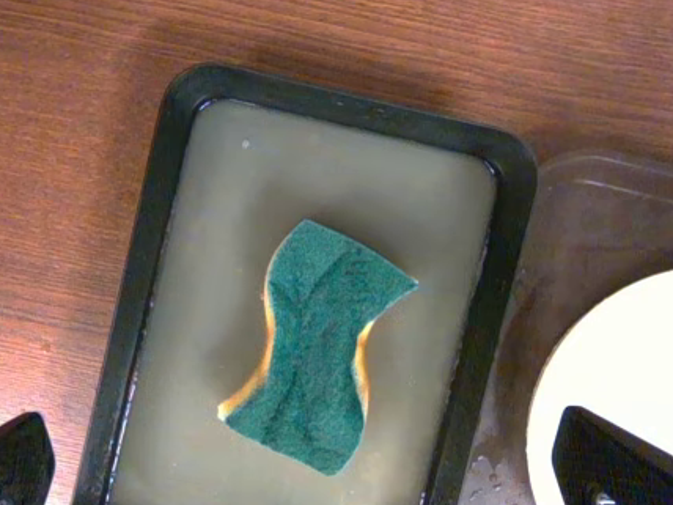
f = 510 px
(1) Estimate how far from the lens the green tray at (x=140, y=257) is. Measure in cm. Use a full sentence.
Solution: The camera sees the green tray at (x=140, y=257) at a depth of 26.6 cm.
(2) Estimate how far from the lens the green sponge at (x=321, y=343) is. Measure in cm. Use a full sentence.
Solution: The camera sees the green sponge at (x=321, y=343) at a depth of 26.0 cm.
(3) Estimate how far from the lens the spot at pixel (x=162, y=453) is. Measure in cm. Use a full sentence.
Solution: The camera sees the spot at pixel (x=162, y=453) at a depth of 28.2 cm.
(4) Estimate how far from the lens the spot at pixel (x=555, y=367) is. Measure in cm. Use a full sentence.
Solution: The camera sees the spot at pixel (x=555, y=367) at a depth of 28.8 cm.
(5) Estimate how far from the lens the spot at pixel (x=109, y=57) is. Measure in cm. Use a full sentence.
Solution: The camera sees the spot at pixel (x=109, y=57) at a depth of 28.9 cm.
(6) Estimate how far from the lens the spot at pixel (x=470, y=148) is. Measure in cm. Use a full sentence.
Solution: The camera sees the spot at pixel (x=470, y=148) at a depth of 28.0 cm.
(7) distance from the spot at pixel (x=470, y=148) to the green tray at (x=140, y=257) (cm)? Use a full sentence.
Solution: In the real scene, the spot at pixel (x=470, y=148) and the green tray at (x=140, y=257) are separated by 18.6 cm, point to point.
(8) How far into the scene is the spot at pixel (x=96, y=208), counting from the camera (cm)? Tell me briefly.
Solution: The depth of the spot at pixel (x=96, y=208) is 28.7 cm.
